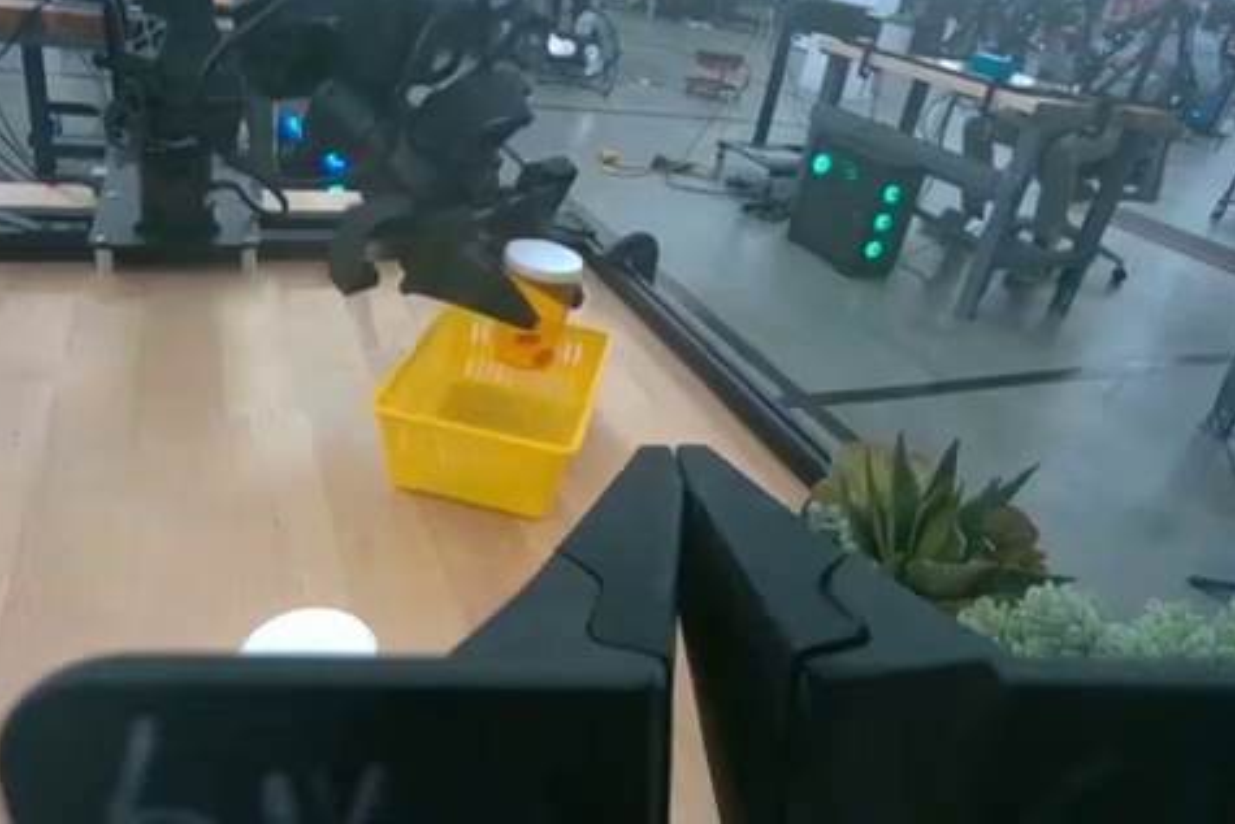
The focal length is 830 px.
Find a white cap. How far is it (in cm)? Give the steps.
Position in the image: (539, 261)
Opposite edges: (505, 261), (581, 261)
Apparent size = 581 − 505 = 76 px
True size ≈ 4.5 cm
Distance from the camera = focal length × true size ÷ apparent size = 830 × 4.5 ÷ 76 = 49.1 cm
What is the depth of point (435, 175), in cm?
48.0
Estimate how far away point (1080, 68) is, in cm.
359.0
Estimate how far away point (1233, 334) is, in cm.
385.2
